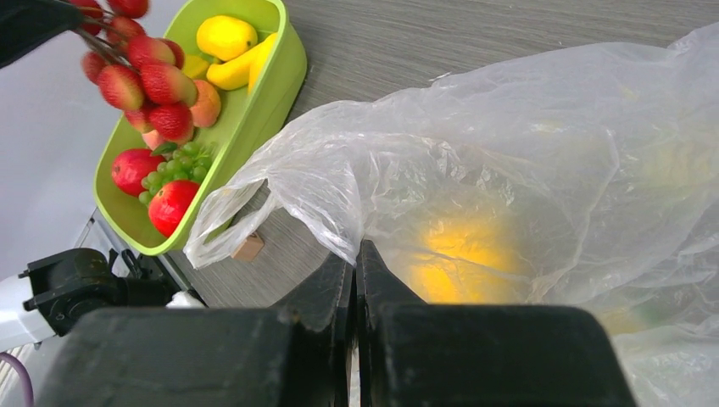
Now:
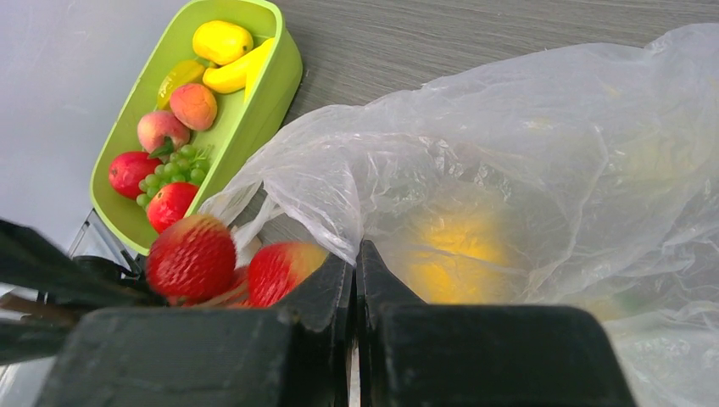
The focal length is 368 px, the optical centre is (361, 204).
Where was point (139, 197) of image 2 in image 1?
[141, 195]
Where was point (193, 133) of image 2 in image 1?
[197, 130]
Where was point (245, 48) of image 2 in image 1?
[249, 44]
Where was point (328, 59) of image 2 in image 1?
[333, 55]
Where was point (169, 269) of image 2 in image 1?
moved
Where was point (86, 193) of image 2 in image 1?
[90, 190]
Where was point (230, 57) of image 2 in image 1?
[234, 52]
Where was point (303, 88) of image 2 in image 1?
[307, 84]
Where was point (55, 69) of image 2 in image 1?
[59, 65]
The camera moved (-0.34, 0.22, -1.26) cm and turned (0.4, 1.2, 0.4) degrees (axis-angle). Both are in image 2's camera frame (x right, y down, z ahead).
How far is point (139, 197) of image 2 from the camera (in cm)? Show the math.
In image 1: (141, 195)
Lens distortion: small
With the camera's turn undone = (141, 195) rotated by (-0.4, -1.2, -0.4) degrees = (130, 199)
Shift in x = 130 - 139 = -9 px, too small to triangulate
Estimated depth: about 52.5 cm
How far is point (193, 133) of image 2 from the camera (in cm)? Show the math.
In image 1: (197, 130)
Lens distortion: small
With the camera's turn undone = (197, 130) rotated by (-0.4, -1.2, -0.4) degrees = (187, 133)
Shift in x = 187 - 193 = -6 px, too small to triangulate
Estimated depth: about 58.3 cm
